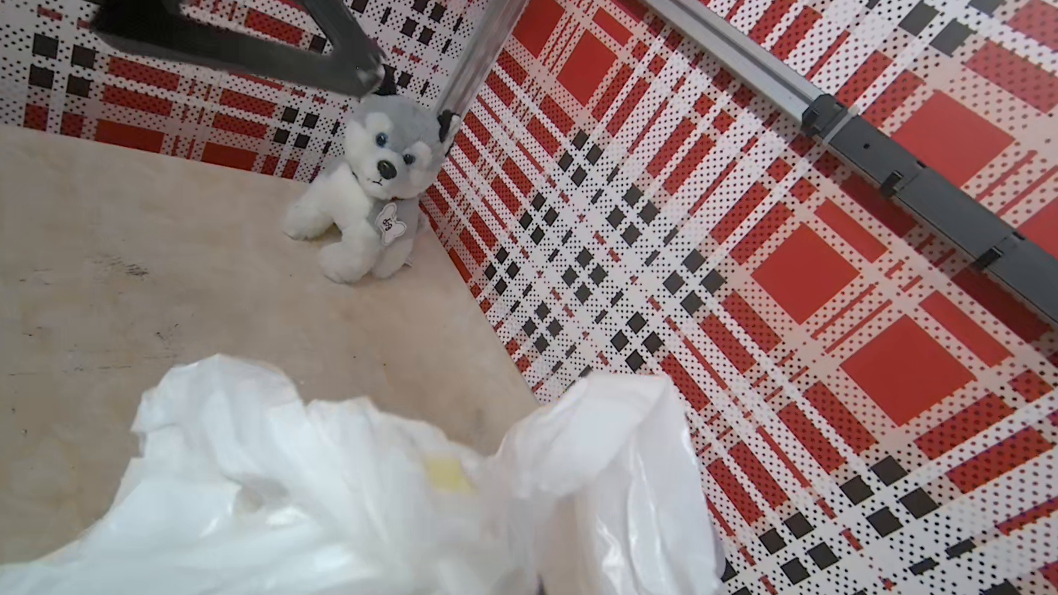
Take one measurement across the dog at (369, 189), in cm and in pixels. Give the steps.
Real size ≈ 22.4 cm
Opposite edges: (326, 276), (414, 102)
Size in pixels = sqrt((414 - 326)^2 + (276 - 102)^2) = 195 px
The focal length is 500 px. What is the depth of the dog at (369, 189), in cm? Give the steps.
Depth = focal length * real size / size in pixels = 500 * 22.4 / 195 = 57.4 cm
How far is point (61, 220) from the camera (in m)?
0.469
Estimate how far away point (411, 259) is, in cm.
75.6
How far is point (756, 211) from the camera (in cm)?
54.0
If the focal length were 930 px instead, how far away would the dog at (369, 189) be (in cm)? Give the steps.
Depth = focal length * real size / size in pixels = 930 * 22.4 / 195 = 106.8 cm
